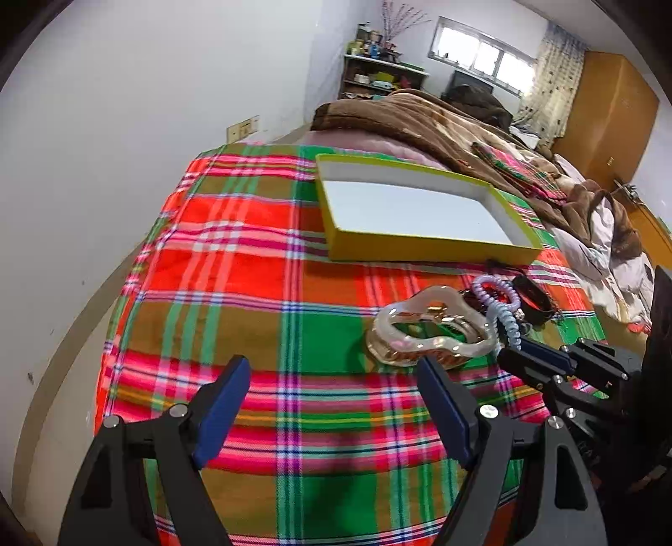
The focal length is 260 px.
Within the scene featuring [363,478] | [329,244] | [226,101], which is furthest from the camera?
[226,101]

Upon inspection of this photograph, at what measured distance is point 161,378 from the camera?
0.134 m

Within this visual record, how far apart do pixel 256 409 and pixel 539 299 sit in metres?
0.303

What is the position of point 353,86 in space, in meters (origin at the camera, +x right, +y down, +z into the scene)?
(0.187, -1.825, 1.791)

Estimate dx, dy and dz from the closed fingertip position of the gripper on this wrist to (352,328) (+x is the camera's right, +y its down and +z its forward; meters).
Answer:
(0.014, -0.008, 0.050)

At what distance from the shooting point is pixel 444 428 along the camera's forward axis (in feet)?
0.256

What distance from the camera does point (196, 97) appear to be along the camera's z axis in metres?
0.655

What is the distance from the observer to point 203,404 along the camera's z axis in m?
0.076

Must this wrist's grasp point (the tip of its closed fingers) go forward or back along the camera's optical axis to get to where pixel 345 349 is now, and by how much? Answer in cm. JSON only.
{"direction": "forward", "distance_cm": 4.0}

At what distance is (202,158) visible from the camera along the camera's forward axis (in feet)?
1.002

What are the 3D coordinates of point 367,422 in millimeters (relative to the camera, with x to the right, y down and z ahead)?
(21, 81, 142)

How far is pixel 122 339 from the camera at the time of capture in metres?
0.142

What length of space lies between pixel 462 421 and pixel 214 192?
0.295 metres

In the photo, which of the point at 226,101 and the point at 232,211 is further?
the point at 226,101

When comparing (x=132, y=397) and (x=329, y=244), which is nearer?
(x=132, y=397)

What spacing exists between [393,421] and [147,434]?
135 millimetres

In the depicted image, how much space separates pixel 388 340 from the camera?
0.489 ft

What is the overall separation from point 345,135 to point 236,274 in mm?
438

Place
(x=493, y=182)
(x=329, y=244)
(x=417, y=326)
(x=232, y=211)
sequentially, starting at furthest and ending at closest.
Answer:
(x=493, y=182) > (x=232, y=211) > (x=329, y=244) > (x=417, y=326)

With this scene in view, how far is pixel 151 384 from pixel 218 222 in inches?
6.18

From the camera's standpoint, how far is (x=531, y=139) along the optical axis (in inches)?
62.03

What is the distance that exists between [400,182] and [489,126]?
1660 millimetres

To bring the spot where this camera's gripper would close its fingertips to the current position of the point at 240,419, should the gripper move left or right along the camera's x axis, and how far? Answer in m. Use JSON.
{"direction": "left", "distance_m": 0.054}

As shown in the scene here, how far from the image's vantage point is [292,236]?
0.749ft

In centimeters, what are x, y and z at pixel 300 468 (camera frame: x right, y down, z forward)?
(-1.8, 9.9, 11.8)

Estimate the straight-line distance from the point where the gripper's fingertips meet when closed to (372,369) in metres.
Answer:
0.048

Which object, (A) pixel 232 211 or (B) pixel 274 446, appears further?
(A) pixel 232 211
